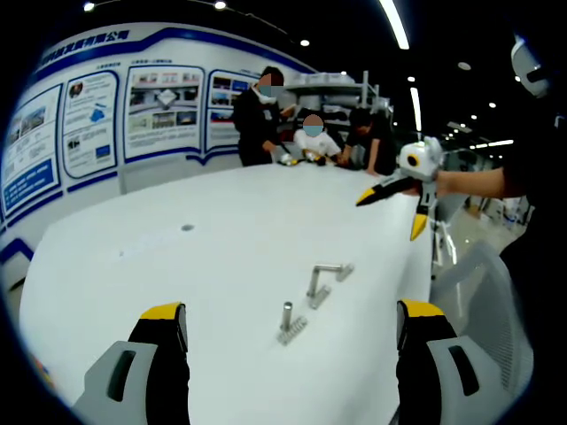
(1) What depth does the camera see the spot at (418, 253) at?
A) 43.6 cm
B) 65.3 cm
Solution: A
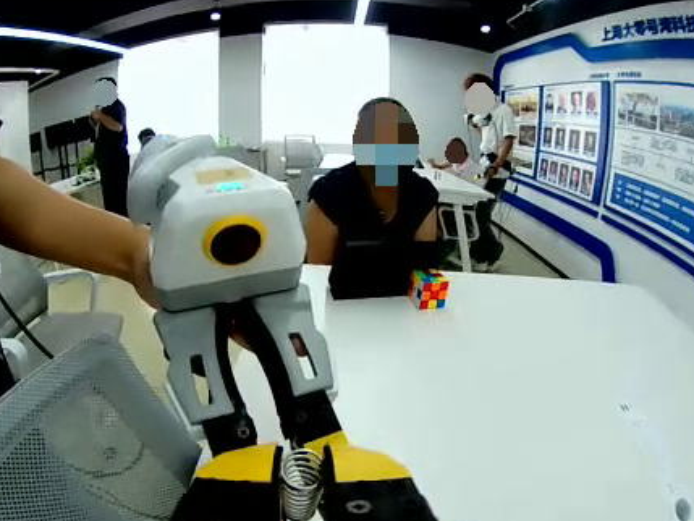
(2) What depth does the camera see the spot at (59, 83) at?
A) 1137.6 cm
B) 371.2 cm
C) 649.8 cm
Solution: B
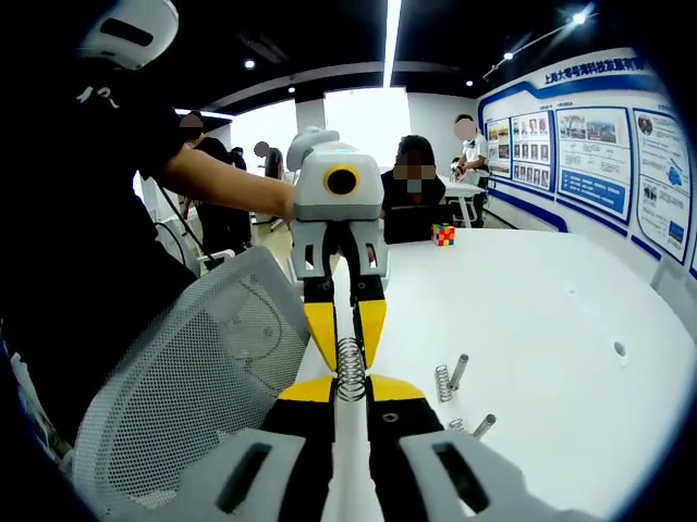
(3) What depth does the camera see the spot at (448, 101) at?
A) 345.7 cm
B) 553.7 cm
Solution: A
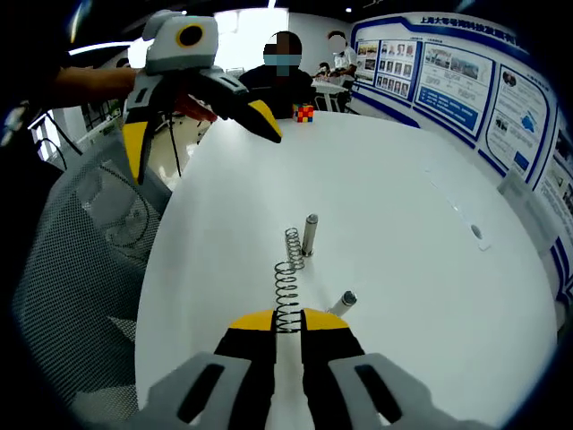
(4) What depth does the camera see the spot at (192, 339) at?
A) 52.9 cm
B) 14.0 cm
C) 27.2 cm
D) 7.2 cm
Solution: B
